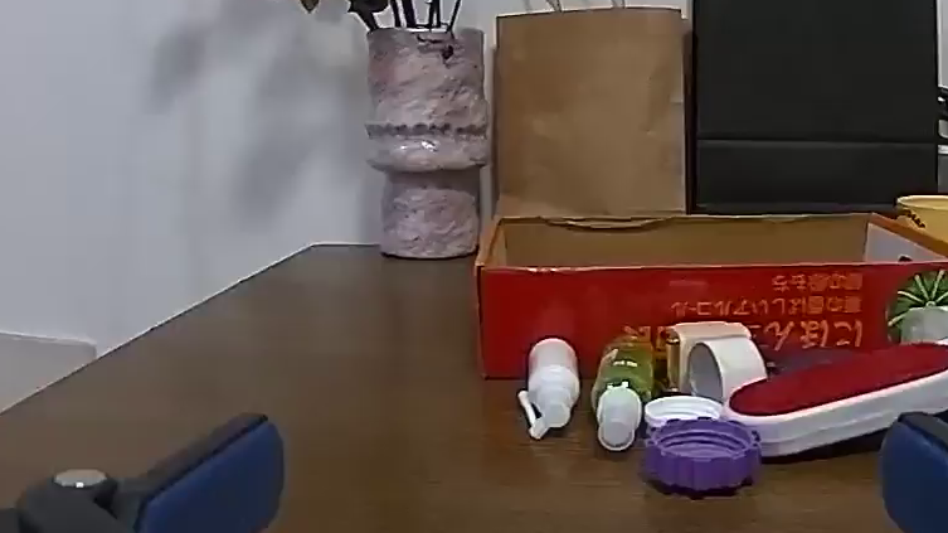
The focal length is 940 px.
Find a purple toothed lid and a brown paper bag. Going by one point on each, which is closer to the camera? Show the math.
Purple toothed lid: pixel (691, 454), depth ≈ 39.9 cm
Brown paper bag: pixel (587, 85), depth ≈ 97.8 cm
Compare the depths: 39.9 < 97.8
Closer to the camera: purple toothed lid
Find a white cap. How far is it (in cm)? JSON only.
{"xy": [622, 408], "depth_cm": 45.0}
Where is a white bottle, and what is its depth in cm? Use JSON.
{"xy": [552, 392], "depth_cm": 48.0}
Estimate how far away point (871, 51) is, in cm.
90.4
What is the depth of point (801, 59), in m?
0.912
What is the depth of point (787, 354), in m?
0.568
